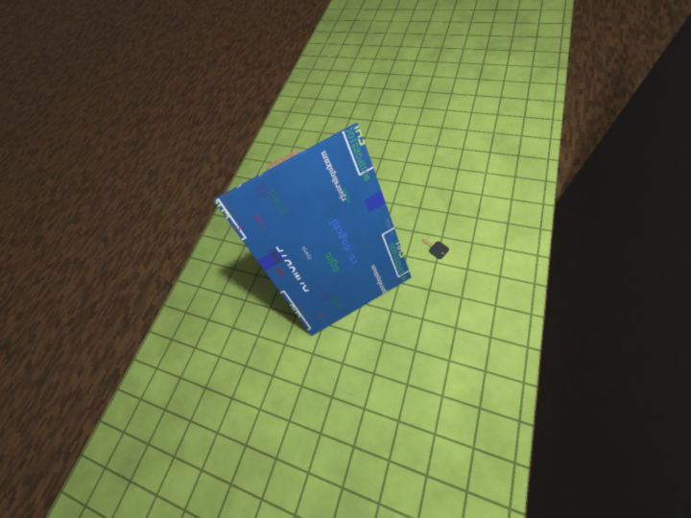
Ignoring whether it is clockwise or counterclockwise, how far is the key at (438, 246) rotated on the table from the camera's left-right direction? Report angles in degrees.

45

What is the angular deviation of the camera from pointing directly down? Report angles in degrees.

27

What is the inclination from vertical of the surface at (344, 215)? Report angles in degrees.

26

